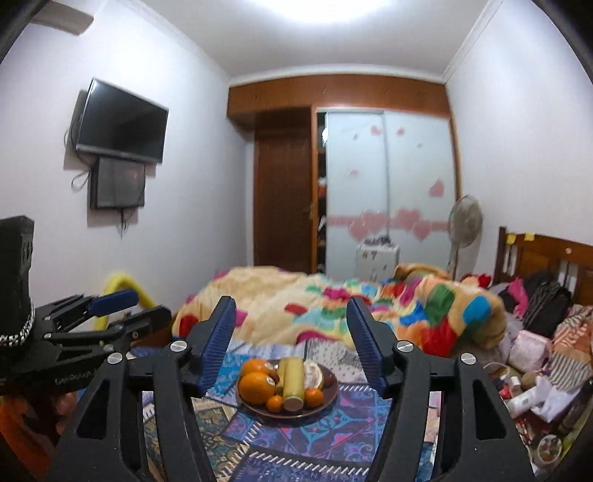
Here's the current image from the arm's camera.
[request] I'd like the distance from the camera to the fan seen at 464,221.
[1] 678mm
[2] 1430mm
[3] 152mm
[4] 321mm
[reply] 2
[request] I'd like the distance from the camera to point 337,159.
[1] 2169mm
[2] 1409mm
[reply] 1
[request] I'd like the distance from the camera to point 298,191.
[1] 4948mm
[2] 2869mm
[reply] 2
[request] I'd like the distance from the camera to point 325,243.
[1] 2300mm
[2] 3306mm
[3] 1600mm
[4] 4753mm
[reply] 1
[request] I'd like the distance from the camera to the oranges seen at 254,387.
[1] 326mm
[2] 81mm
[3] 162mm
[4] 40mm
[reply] 1
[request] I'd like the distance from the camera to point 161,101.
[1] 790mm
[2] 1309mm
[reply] 2
